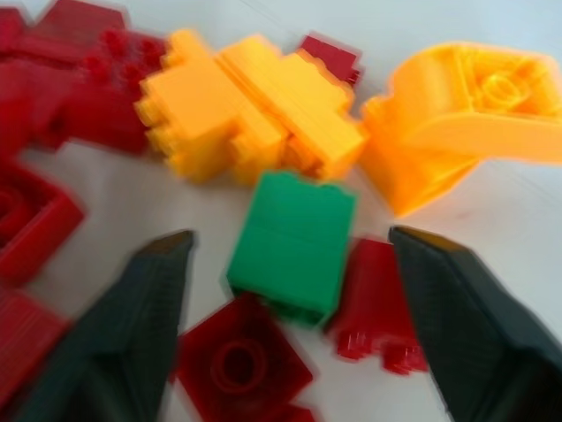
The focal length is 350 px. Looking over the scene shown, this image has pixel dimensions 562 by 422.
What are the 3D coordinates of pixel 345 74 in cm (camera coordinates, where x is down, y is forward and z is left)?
(-5.9, 15.2, -2.8)

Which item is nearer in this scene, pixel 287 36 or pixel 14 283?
pixel 14 283

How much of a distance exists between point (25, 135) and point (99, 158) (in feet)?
0.08

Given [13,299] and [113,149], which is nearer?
[13,299]

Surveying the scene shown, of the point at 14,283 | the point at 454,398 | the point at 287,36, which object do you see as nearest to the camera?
the point at 454,398

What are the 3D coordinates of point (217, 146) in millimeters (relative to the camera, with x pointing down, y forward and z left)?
(-23, 123, 22)

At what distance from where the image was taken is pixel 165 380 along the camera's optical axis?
0.07 meters

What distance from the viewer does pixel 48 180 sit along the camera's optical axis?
0.10 m

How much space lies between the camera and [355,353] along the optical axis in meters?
0.10

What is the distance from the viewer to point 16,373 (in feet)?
0.26

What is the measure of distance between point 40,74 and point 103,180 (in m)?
0.04

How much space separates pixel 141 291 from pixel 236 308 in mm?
40

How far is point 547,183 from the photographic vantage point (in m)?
0.16

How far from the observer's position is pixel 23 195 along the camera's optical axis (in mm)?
108

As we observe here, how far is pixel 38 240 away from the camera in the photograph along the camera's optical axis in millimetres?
104

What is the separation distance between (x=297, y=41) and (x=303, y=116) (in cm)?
7.6

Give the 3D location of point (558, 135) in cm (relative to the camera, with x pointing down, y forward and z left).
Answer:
(-2.2, 10.4, -8.3)

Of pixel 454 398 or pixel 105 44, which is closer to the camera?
pixel 454 398

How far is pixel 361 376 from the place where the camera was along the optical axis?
11.1 centimetres

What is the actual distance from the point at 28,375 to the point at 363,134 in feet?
0.39

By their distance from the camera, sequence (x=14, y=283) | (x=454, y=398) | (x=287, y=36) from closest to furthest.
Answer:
1. (x=454, y=398)
2. (x=14, y=283)
3. (x=287, y=36)

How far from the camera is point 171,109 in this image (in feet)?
0.38
